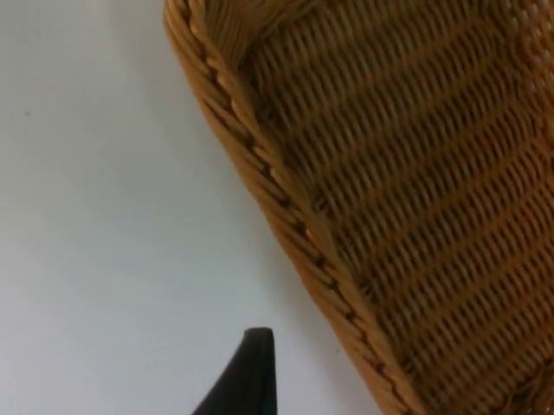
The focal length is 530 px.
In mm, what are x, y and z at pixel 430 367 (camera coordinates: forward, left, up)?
(280, -79, -79)

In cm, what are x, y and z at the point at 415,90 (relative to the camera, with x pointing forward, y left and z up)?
(27.7, -7.0, 6.6)

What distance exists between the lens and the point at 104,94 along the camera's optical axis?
0.244 metres

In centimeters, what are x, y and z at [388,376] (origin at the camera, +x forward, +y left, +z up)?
(22.2, -4.5, -6.7)

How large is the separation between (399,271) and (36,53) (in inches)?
7.89

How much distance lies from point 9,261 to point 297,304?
13.3 cm

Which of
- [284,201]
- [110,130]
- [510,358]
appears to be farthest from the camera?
[510,358]

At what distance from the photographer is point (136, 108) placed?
24.8 cm

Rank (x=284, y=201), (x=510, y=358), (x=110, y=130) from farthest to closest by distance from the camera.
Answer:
(x=510, y=358)
(x=110, y=130)
(x=284, y=201)

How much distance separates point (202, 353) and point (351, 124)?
13.4 centimetres

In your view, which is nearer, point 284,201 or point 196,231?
point 284,201

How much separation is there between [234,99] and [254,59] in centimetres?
6.4

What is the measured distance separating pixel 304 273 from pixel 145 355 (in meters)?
0.091

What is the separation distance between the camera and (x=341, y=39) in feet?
0.867

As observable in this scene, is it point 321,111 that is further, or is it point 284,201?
point 321,111

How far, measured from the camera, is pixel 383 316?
10.67 inches

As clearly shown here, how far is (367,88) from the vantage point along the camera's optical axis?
0.882 ft

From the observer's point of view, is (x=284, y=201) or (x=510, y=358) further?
(x=510, y=358)

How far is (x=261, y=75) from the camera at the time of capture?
25.2 centimetres

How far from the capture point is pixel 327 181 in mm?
263

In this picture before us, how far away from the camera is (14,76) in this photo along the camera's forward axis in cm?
23.3

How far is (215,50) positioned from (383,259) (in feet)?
0.449

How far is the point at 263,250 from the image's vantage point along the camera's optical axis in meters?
0.264
